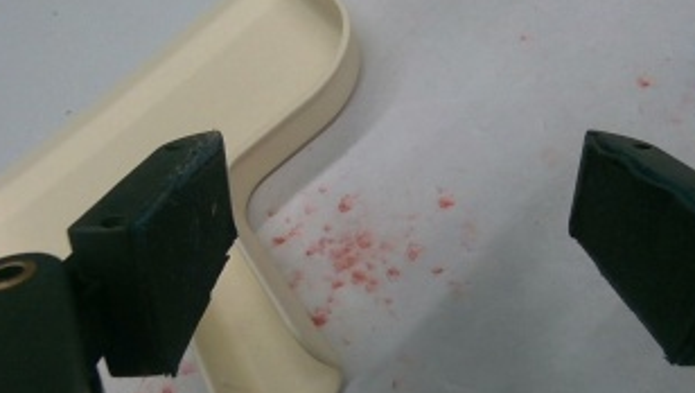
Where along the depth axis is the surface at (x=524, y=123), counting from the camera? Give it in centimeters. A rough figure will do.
15 cm
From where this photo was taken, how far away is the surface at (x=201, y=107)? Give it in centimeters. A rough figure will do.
20 cm
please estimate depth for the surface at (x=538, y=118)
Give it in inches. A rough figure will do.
6 in
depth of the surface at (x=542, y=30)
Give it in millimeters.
162 mm
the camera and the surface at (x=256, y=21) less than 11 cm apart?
No
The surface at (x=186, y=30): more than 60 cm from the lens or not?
No
